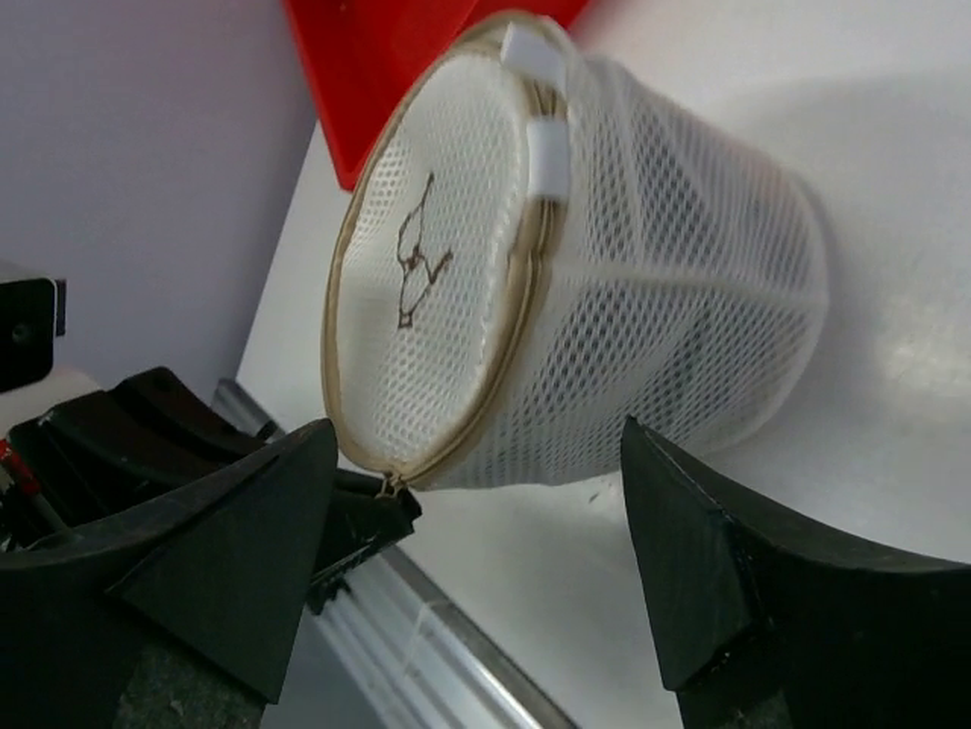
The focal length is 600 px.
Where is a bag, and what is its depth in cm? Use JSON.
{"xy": [568, 258], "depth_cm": 15.9}
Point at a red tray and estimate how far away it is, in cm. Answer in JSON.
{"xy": [366, 49], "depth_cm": 62.8}
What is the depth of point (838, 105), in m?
0.27
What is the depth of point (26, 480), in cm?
18.7
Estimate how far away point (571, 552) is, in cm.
32.9
